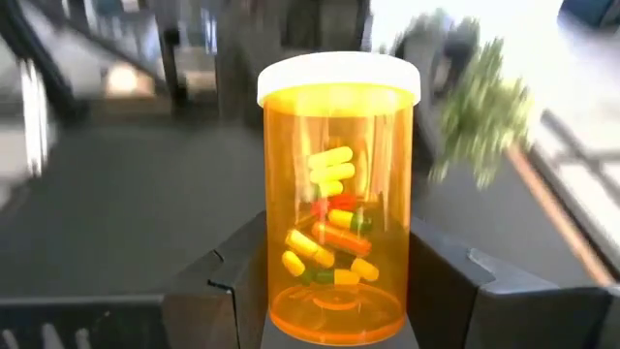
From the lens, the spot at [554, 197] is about forty-one centimetres away.
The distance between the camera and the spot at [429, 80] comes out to seventeen centimetres.
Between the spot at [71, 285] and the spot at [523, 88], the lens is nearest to the spot at [523, 88].
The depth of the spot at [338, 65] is eight centimetres.
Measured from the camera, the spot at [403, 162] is eight centimetres away.
